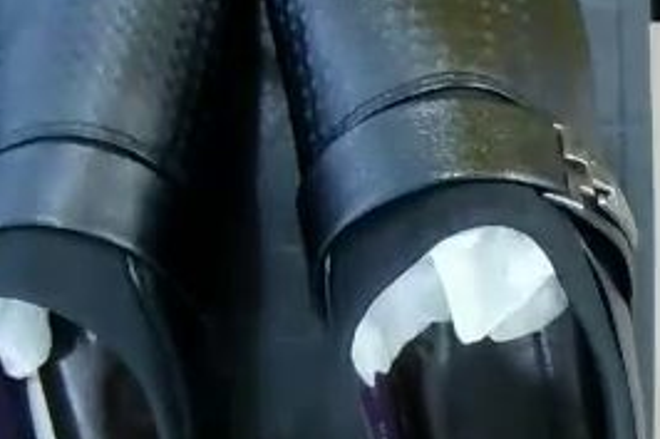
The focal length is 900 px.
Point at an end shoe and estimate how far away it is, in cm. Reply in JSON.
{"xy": [447, 187], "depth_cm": 18.1}
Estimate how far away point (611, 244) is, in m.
0.19
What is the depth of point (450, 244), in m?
0.18
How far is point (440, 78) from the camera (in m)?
0.19
